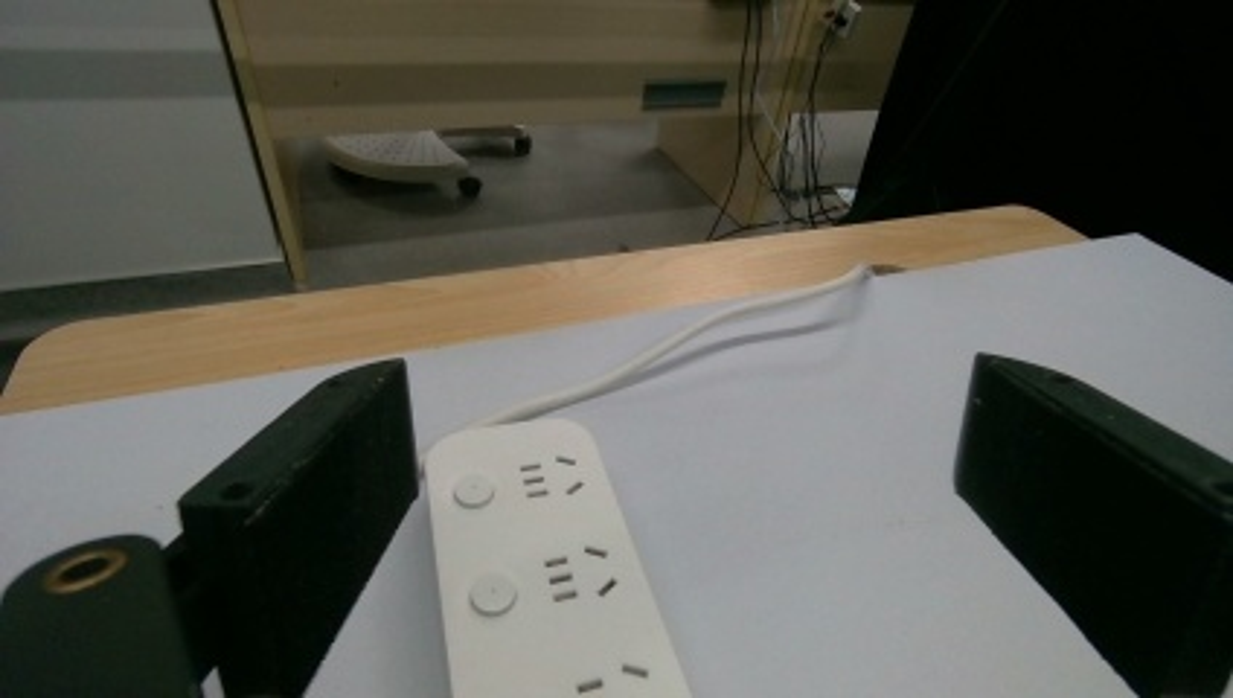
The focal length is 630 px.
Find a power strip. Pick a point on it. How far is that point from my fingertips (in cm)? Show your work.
Where the fingertips would meet: at (670, 391), depth ≈ 11.4 cm
Power strip: at (553, 623), depth ≈ 19.8 cm
Ahead = object depth - fingertip depth = 19.8 - 11.4 = 8.4 cm
Right of the fingertips ≈ -2.9 cm
Down from the fingertips ≈ 7.9 cm
Straight-line distance = √(ahead² + right² + down²) = √(8.4² + (-2.9)² + 7.9²) = 11.9 cm
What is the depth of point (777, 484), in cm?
29.2
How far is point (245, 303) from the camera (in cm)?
38.2
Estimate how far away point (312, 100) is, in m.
1.212
